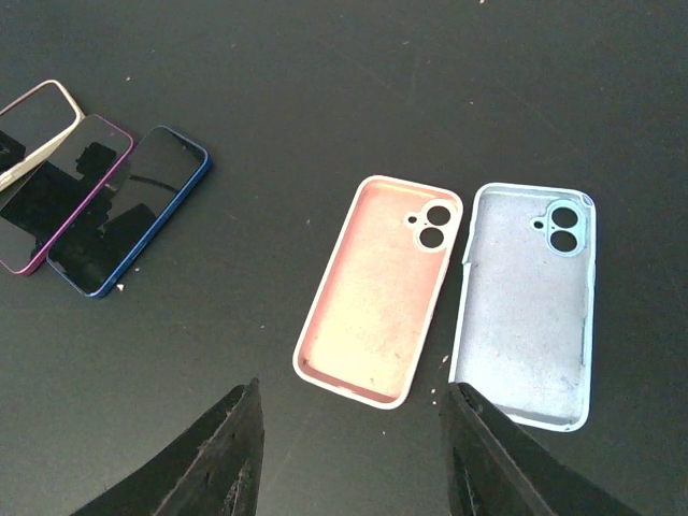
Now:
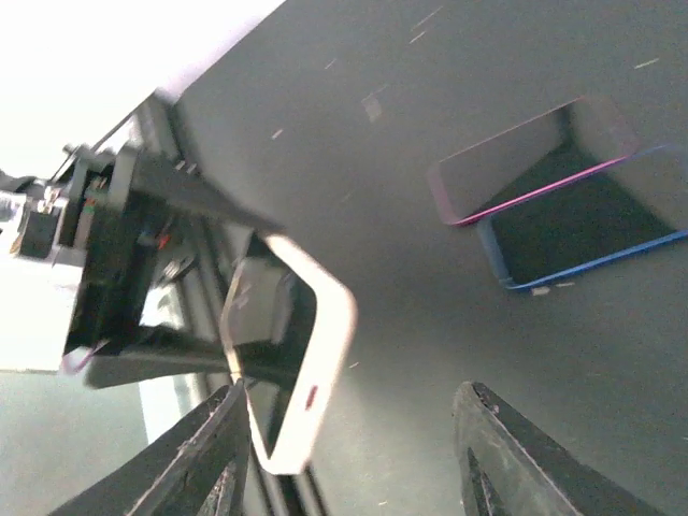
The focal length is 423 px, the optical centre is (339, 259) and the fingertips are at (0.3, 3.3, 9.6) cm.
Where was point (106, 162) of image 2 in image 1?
out of view
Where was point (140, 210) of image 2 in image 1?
out of view
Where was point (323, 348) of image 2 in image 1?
out of view
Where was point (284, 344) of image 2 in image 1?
out of view
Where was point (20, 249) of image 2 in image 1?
out of view
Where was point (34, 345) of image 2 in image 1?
out of view
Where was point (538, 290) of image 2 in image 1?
[119, 285]
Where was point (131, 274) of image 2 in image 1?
out of view
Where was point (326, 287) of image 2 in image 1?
out of view
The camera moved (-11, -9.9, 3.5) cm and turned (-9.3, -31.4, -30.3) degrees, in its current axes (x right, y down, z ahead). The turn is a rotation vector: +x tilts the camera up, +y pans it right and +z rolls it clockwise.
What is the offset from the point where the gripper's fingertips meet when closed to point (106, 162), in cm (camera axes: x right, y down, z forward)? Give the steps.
In image 1: out of view, so can't triangulate
Depth ≈ 20.2 cm
Right of the camera ≈ -11.3 cm
Down from the camera ≈ -4.7 cm
Offset = (right, down, depth) - fingertips = (-11.3, -4.7, 20.2) - (0.3, 3.3, 9.6) = (-11.6, -8.0, 10.6) cm
Between the fingers? no
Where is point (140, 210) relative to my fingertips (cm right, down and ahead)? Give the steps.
In image 1: out of view, so can't triangulate
Depth ≈ 20.9 cm
Right of the camera ≈ -10.0 cm
Down from the camera ≈ -2.5 cm
Offset = (right, down, depth) - fingertips = (-10.0, -2.5, 20.9) - (0.3, 3.3, 9.6) = (-10.3, -5.8, 11.3) cm
Between the fingers? no
